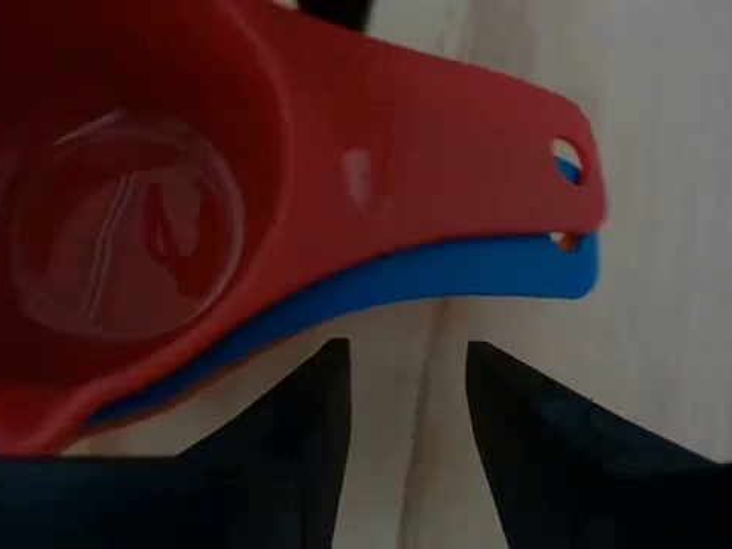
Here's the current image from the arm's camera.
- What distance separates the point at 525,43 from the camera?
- 16.5 cm.
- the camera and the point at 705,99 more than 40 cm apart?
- No.
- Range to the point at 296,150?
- 7.4 cm.
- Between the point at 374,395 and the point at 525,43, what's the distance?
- 12.6 cm.
